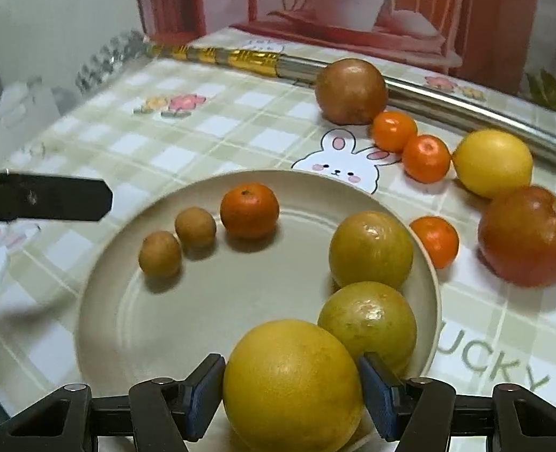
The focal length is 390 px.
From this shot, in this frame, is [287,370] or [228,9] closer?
[287,370]

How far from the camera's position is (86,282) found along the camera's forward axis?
21.2 cm

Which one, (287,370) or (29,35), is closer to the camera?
(287,370)

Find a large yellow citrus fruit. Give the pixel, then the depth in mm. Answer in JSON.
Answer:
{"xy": [293, 390], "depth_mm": 112}

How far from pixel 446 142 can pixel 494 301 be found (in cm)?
18.0

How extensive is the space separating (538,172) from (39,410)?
0.386 m

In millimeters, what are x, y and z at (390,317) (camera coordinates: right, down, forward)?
(47, 38, 160)

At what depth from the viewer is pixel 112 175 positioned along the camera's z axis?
0.342m

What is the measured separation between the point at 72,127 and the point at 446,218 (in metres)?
0.413

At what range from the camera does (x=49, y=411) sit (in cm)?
7.2

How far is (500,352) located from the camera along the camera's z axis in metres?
0.193

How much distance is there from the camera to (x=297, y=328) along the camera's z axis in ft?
0.426

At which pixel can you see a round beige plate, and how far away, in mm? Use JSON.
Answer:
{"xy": [161, 323], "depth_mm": 220}

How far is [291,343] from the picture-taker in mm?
123

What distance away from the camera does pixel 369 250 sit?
0.655ft

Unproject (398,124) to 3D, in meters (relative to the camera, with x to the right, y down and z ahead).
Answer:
(0.098, -0.086, 0.315)

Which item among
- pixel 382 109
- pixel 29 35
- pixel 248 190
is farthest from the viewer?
pixel 29 35

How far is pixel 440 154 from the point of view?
0.284 meters

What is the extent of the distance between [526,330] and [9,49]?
1639 millimetres
